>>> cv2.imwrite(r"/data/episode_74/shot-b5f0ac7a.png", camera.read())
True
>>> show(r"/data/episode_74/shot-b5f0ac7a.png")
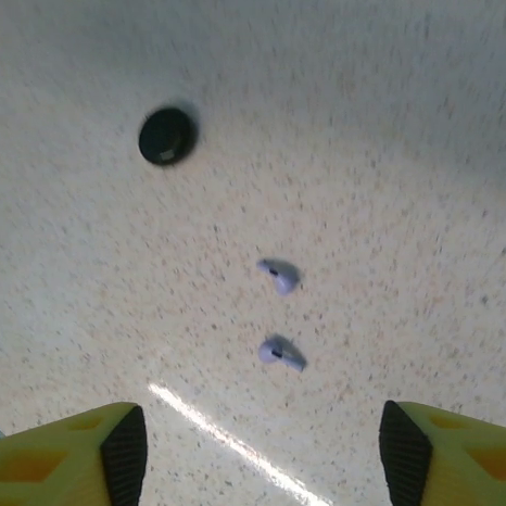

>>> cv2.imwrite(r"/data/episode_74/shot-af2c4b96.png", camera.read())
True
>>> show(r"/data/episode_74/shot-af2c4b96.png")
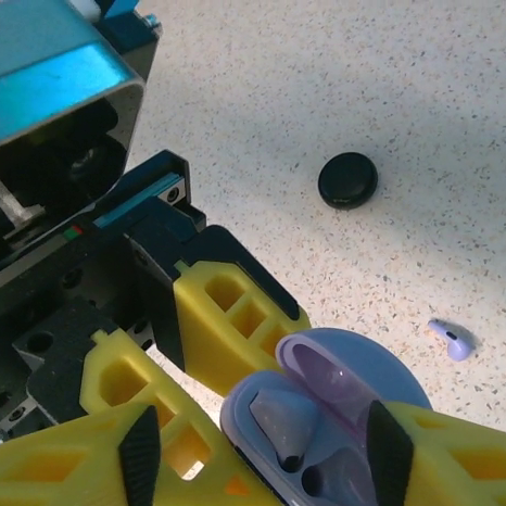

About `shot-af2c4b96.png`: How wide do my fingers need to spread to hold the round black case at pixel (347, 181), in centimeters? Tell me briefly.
Close to 4.7 cm.
